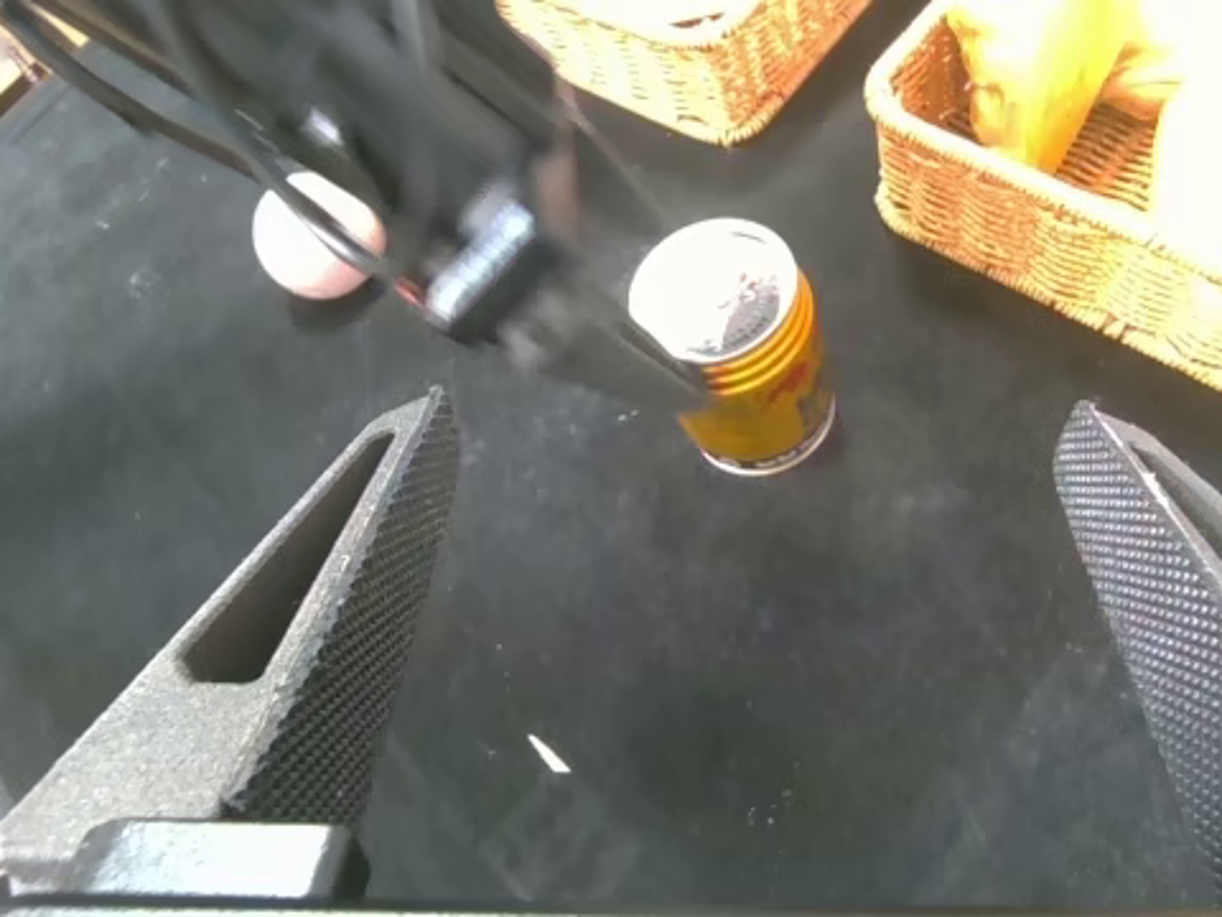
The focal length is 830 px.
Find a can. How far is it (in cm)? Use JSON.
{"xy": [726, 309], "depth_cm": 28.3}
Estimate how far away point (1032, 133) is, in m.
0.335
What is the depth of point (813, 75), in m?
0.436
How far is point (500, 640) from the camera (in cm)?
35.6
